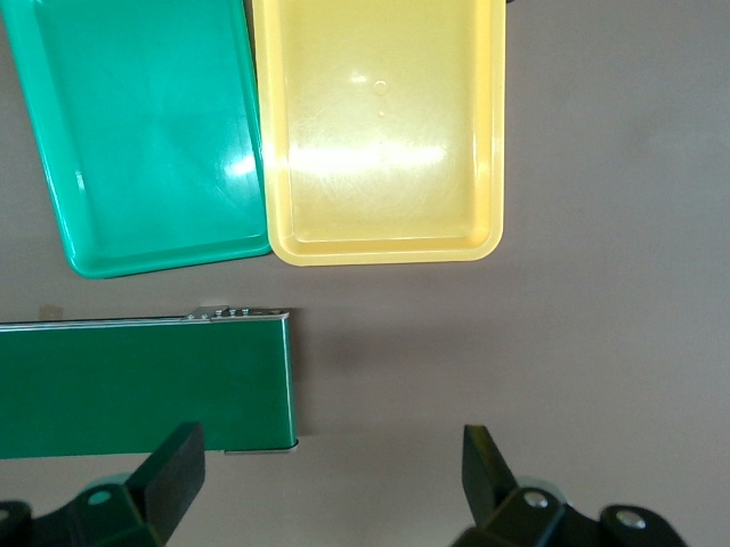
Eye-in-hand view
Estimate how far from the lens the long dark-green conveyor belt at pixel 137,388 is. Maybe 483 mm.
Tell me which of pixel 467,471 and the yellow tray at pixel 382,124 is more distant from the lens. It's the yellow tray at pixel 382,124.
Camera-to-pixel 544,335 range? About 543 mm.
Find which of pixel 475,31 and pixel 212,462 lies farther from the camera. I think pixel 212,462.
